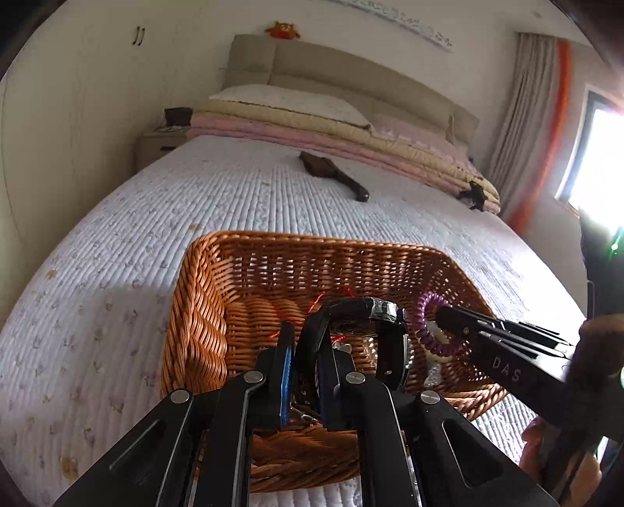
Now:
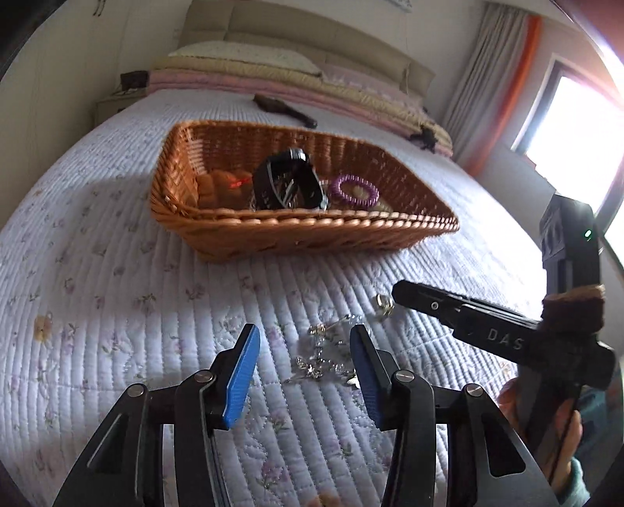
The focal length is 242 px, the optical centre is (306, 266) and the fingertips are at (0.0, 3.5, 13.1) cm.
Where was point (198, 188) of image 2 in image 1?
[227, 331]
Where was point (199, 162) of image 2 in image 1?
[228, 285]
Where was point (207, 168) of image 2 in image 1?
[239, 292]
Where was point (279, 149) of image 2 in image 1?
[328, 270]
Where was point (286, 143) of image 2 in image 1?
[338, 261]
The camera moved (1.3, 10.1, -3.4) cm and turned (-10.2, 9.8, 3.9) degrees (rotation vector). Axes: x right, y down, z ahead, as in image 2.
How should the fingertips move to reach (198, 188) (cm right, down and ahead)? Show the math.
In image 1: (227, 331)
Lens distortion: too large to triangulate
Depth by eye ~ 21.0 cm
Right of the camera ~ -10.5 cm
Down from the camera ~ -7.6 cm
Offset = (right, down, depth) - fingertips = (-10.5, -7.6, 21.0) - (0.0, 3.5, 13.1) = (-10.5, -11.1, 7.9) cm
Would the fingertips close on that exact spot? no
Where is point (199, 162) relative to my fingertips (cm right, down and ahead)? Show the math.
In image 1: (228, 285)
Lens distortion: too large to triangulate
Depth by eye ~ 22.8 cm
Right of the camera ~ -11.8 cm
Down from the camera ~ -11.5 cm
Offset = (right, down, depth) - fingertips = (-11.8, -11.5, 22.8) - (0.0, 3.5, 13.1) = (-11.8, -15.0, 9.7) cm
Would the fingertips close on that exact spot? no
